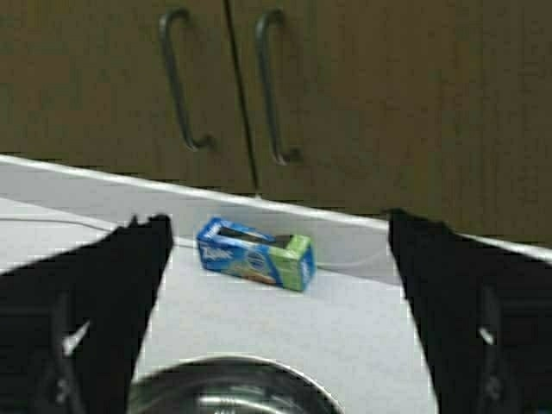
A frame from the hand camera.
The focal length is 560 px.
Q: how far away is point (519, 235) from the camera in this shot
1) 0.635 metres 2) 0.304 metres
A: 1)
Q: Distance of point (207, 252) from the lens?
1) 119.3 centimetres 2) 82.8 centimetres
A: 2)
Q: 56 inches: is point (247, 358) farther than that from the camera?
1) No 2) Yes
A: 1)
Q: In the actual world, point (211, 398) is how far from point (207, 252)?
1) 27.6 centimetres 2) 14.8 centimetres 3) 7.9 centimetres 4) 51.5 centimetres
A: 1)
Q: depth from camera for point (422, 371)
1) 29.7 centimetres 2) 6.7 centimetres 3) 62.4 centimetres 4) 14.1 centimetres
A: 3)
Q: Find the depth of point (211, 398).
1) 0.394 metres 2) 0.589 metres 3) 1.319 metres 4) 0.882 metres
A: 2)
